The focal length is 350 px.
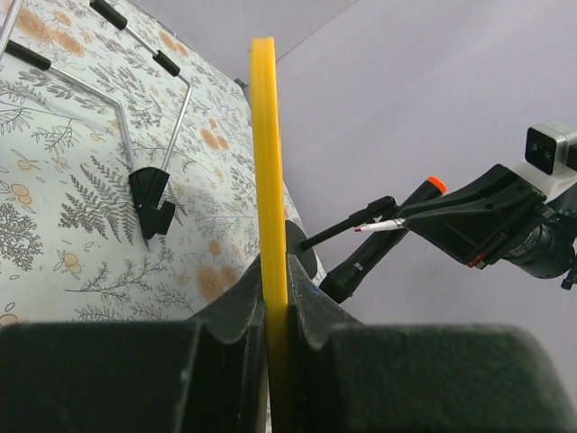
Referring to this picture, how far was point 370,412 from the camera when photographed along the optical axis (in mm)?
29

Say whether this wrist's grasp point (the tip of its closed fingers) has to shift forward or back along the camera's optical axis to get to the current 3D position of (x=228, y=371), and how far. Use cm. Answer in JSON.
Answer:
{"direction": "back", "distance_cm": 9.8}

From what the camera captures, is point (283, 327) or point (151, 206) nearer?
point (283, 327)

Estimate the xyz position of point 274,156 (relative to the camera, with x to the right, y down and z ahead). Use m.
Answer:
(-0.002, -0.016, 0.088)

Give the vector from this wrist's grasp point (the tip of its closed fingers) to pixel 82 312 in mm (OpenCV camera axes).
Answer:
(-138, 47, 96)

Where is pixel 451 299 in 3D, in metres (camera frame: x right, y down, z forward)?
(0.317, 0.148, 0.656)

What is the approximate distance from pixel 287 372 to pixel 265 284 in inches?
0.91

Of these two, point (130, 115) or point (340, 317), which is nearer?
point (340, 317)

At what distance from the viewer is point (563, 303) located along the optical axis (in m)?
0.58

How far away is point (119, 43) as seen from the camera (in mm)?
463

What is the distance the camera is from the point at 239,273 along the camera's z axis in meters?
0.44

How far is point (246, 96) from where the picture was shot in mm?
859

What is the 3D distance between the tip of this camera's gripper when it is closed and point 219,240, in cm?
30.2

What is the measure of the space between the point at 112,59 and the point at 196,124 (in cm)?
14.5

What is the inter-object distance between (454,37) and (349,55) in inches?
8.32

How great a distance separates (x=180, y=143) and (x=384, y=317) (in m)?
0.51

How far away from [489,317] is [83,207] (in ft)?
2.16

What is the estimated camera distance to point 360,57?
0.77 m

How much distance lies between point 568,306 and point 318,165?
517 mm

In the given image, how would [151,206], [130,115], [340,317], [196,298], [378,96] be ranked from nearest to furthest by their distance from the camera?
[340,317]
[151,206]
[196,298]
[130,115]
[378,96]

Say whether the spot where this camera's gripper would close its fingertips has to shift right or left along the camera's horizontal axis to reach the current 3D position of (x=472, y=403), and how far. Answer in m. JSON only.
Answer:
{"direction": "right", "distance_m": 0.017}

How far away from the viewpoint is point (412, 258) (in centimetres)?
69.1

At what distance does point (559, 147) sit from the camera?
0.33 metres

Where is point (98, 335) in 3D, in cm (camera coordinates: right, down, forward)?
(-1.7, 1.1, 3.3)

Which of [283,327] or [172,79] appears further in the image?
[172,79]

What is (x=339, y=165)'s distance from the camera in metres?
0.77

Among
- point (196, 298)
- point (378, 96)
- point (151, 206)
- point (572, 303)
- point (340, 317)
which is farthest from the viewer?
point (378, 96)
